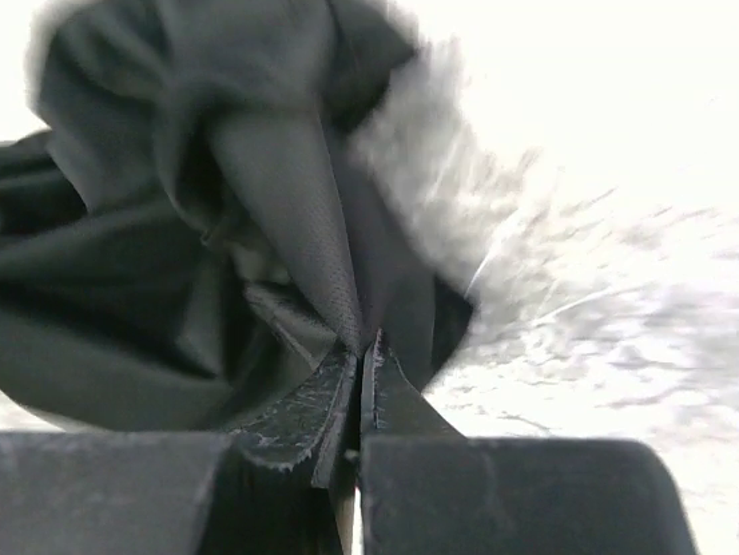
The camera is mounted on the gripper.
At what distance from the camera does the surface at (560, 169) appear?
Roughly 24.0 centimeters.
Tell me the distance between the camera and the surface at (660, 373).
Roughly 24.0 centimeters.
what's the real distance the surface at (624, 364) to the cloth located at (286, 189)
Roughly 17.7 centimeters.
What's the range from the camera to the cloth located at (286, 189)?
Roughly 18.0 centimeters.
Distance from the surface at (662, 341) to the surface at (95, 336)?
Roughly 26.7 centimeters.
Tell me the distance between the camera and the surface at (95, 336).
Roughly 25.3 centimeters.
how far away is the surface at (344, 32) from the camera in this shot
Roughly 23.4 centimeters.
